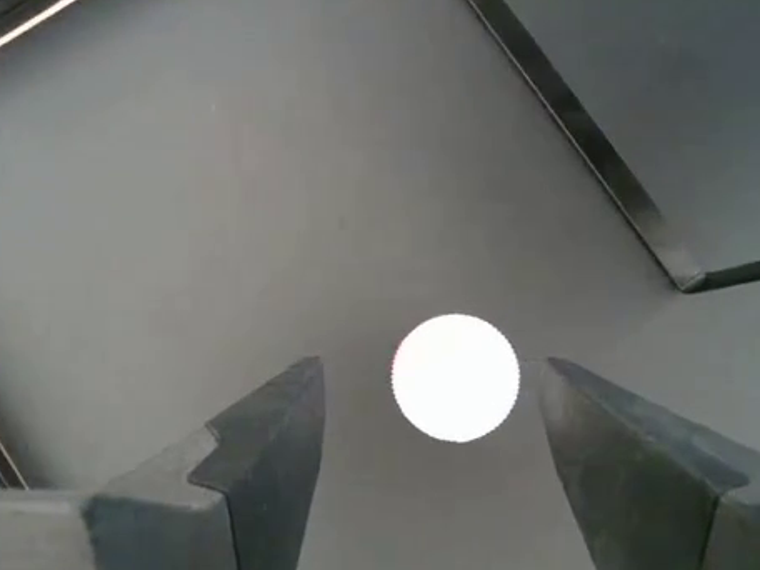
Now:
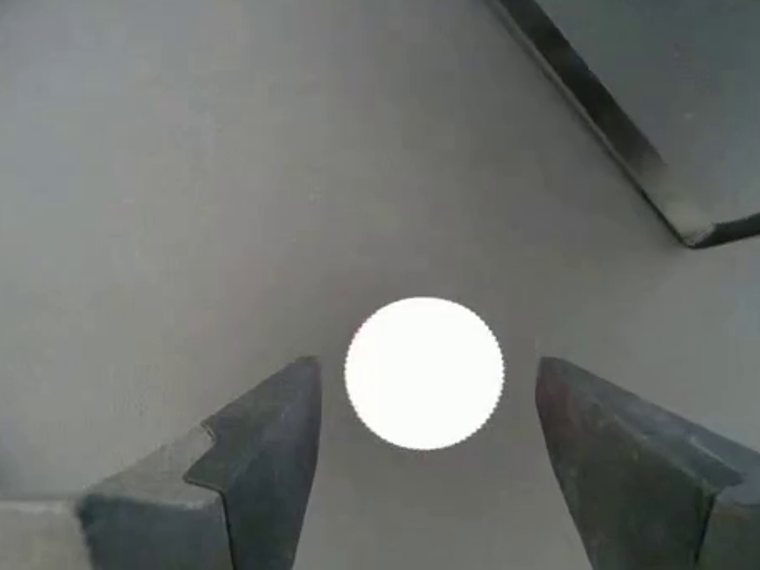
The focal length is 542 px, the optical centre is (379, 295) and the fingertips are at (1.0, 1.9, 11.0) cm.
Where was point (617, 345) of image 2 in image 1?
[616, 371]
